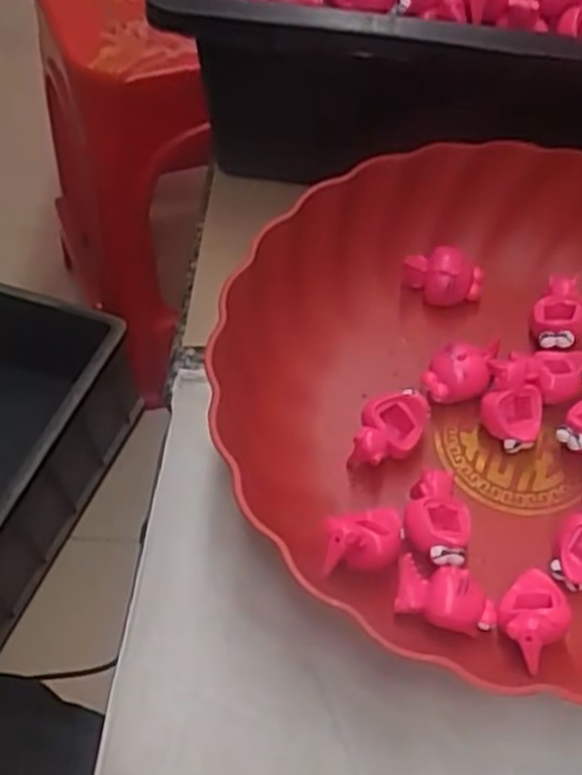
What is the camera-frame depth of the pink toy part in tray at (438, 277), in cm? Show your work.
Edge pixels: (403, 277), (483, 277)
Physical size across the view ≈ 3.6 cm
Apparent size = 483 - 403 = 80 px
Focal length ≈ 800 px
Distance from the camera = focal length × physical size / apparent size = 800 × 3.6 / 80 = 36.0 cm
